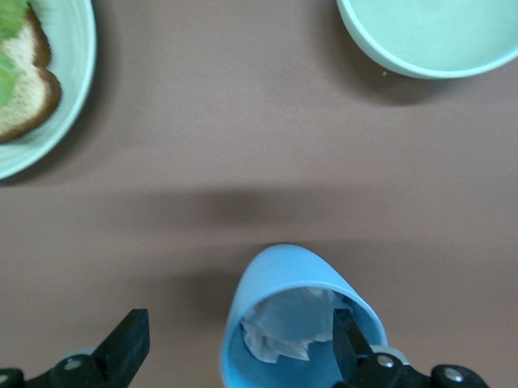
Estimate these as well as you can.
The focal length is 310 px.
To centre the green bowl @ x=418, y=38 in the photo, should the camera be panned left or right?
Right
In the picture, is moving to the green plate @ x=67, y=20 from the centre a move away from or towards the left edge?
Towards
